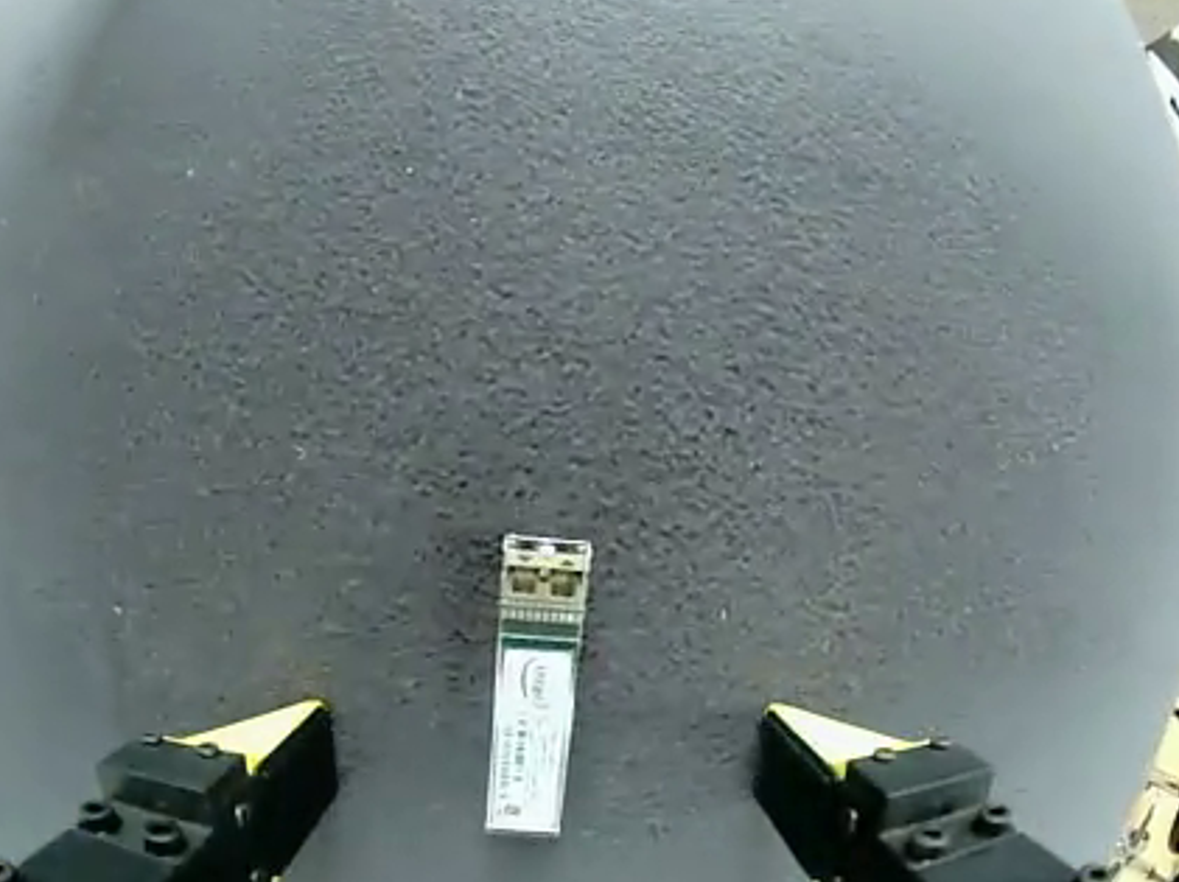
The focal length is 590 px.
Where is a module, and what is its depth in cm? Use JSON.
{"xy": [533, 723], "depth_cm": 9.3}
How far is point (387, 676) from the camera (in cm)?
10.0
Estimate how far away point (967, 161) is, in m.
0.098
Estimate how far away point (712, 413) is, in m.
0.100
